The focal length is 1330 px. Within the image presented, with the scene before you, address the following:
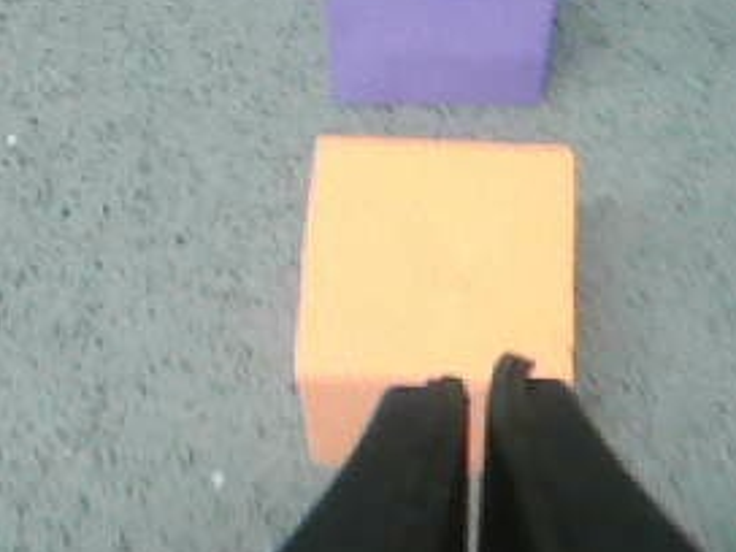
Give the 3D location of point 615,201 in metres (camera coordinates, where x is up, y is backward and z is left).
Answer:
(0.020, -0.365, -0.069)

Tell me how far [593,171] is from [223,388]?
0.385 ft

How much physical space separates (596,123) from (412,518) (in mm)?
292

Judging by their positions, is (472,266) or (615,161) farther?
(615,161)

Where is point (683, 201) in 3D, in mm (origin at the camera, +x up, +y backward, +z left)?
(20, -365, -88)

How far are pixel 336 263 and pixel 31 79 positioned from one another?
144 mm

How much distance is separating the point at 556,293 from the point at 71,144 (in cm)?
16.0

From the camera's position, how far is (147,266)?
1.189 ft

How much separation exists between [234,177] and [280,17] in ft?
0.185

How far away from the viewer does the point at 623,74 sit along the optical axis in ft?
1.260

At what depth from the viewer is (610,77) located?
384 millimetres

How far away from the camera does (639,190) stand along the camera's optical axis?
14.44 inches

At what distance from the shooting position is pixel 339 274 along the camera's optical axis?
0.291 meters

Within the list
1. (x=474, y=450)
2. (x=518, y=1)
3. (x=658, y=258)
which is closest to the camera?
(x=474, y=450)

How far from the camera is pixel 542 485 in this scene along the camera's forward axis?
0.100 metres

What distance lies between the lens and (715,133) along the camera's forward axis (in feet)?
1.229

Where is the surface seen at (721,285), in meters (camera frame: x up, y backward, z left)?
(-0.003, -0.353, -0.095)

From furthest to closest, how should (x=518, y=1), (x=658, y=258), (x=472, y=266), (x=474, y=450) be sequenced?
(x=658, y=258) → (x=518, y=1) → (x=472, y=266) → (x=474, y=450)

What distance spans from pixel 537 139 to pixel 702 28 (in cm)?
6.6

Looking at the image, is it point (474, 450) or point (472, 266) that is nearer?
point (474, 450)

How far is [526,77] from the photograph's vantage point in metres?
0.362

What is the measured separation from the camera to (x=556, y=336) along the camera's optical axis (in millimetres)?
283
